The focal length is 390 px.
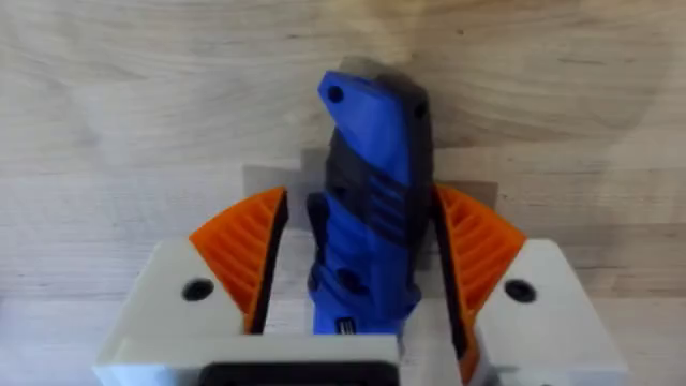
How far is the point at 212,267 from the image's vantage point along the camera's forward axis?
0.453ft

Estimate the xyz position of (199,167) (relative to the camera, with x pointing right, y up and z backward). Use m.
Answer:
(-0.073, 0.010, -0.192)

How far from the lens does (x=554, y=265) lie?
136mm

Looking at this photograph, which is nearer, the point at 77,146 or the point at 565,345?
the point at 565,345

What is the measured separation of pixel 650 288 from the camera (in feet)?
0.640

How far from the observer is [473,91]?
0.162m

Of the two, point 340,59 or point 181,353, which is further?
point 340,59

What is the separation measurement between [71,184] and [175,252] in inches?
4.43

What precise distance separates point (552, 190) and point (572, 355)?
8.8 cm

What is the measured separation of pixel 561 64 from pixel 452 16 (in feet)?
0.154

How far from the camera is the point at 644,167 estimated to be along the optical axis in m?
0.168

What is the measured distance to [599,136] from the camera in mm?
164

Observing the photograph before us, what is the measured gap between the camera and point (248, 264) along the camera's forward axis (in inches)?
5.55

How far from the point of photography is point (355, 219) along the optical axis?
0.574ft

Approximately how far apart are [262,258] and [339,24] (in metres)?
0.096

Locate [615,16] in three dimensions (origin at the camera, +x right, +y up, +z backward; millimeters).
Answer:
(99, 63, -145)

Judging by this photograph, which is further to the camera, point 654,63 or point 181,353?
point 654,63

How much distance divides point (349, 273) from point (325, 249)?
1.7 cm

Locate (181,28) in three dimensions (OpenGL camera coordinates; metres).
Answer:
(-0.069, 0.066, -0.163)

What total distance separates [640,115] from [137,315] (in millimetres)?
198

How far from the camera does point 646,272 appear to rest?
191 mm
